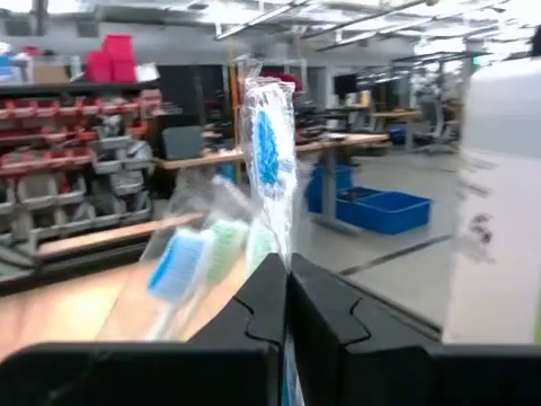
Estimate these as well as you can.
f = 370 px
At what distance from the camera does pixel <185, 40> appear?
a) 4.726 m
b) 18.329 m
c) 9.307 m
a
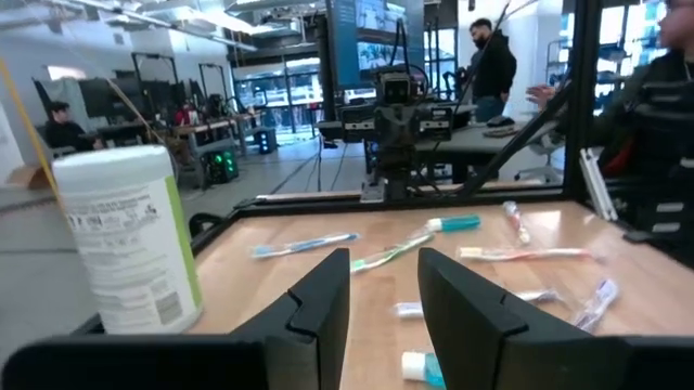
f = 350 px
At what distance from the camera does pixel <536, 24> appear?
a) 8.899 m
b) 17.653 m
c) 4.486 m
c
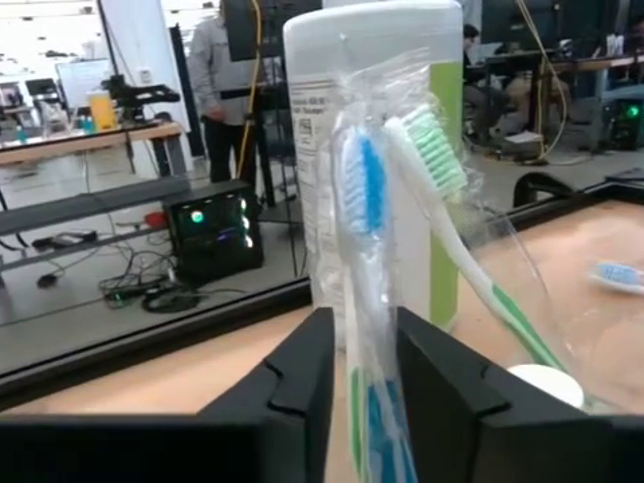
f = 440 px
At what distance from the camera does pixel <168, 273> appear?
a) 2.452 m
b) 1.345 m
a
